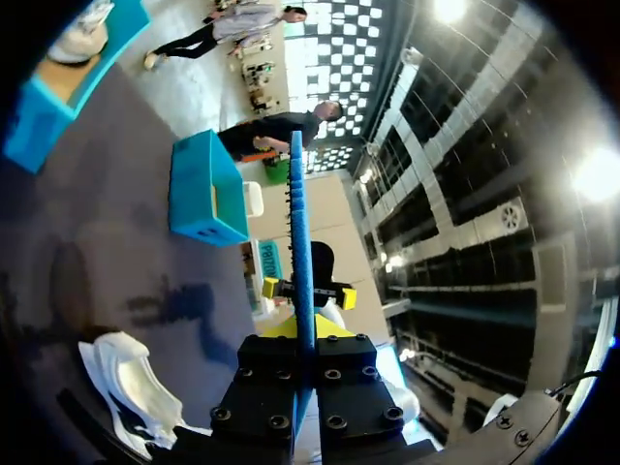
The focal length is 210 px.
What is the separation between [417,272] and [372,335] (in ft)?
13.614

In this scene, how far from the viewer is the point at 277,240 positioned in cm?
264.1

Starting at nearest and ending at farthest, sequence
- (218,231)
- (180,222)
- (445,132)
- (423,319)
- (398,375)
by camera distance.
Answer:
(180,222)
(218,231)
(398,375)
(445,132)
(423,319)

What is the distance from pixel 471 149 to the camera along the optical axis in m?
2.939

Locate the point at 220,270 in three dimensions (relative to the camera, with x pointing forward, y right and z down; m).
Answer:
(0.770, -0.356, 0.135)

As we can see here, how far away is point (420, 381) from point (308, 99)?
995.5 centimetres

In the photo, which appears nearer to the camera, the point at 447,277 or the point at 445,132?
the point at 445,132

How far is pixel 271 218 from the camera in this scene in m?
2.746

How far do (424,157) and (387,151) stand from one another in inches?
68.65

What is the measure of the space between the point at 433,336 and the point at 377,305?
166.27 inches

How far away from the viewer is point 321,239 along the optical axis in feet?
8.570

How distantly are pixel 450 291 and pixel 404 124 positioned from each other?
4.607m

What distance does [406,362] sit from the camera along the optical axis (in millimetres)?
5537

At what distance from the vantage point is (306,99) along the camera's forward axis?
18.585 ft

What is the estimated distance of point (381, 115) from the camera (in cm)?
561.8

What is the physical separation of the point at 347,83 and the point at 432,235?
17.089ft

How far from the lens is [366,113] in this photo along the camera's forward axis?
6.008 metres

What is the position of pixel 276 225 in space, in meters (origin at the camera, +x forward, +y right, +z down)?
(2.715, -0.423, -0.162)

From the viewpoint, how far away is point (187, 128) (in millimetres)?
2071

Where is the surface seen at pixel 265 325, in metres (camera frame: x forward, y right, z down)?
(2.165, -0.485, 1.004)

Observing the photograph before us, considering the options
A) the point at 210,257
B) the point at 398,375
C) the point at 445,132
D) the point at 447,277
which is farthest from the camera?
the point at 447,277

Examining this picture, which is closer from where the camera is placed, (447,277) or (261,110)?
(447,277)
